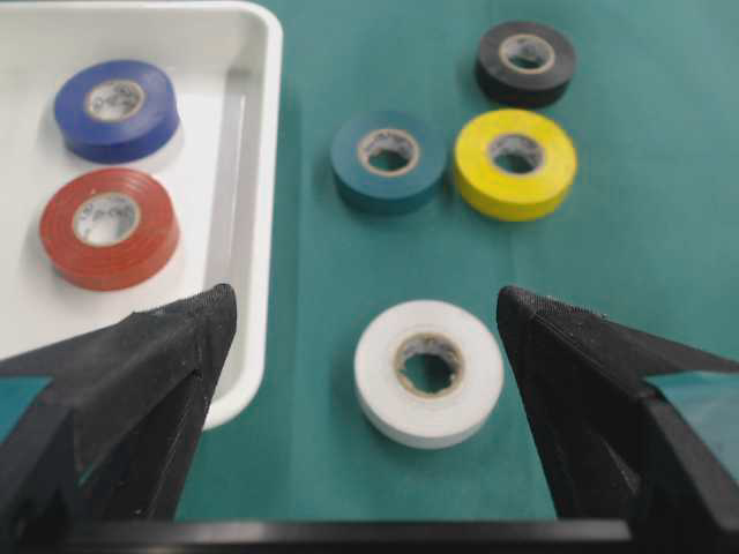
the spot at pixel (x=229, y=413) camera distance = 350 mm
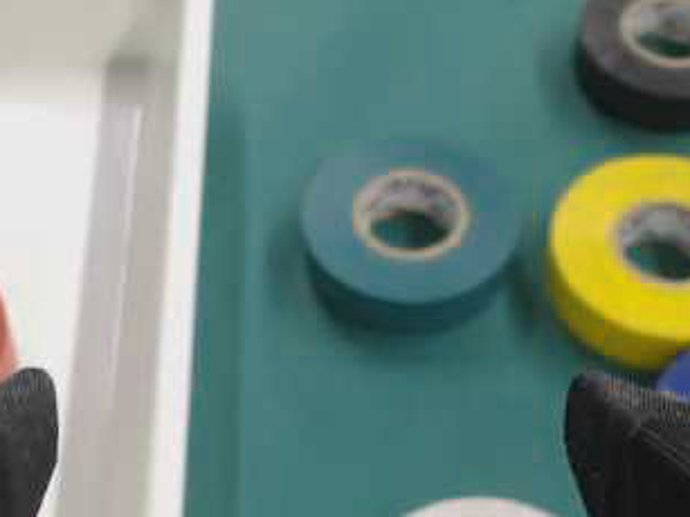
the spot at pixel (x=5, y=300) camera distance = 468 mm
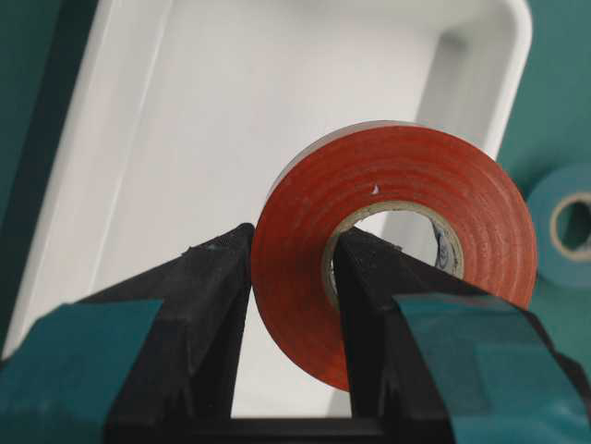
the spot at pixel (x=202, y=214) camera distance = 355 mm
